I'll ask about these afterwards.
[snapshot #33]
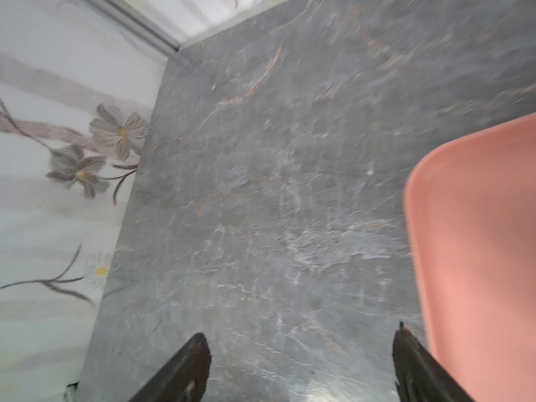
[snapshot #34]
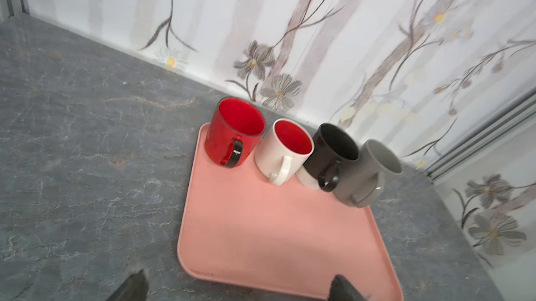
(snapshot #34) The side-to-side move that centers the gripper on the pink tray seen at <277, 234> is 66 mm right.
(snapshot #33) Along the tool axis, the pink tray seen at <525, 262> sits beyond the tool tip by 43 mm.
